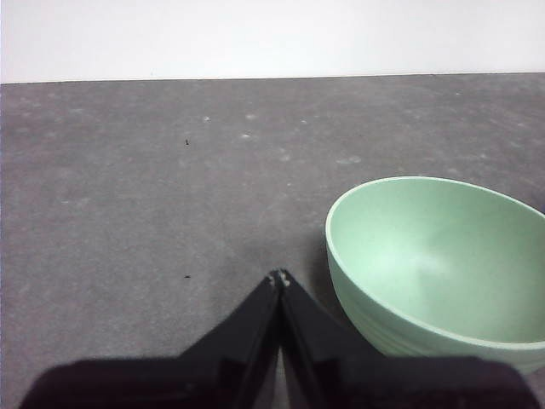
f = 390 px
Q: So is the spot at pixel (458, 266) further from the camera than 10 cm, would you say? Answer yes or no.
A: yes
Q: If you stretched a string from the spot at pixel (14, 68) straight to the spot at pixel (458, 266), how long would it be?
A: 75.8 cm
Q: Give me the depth of the spot at pixel (11, 79).
A: 67.9 cm
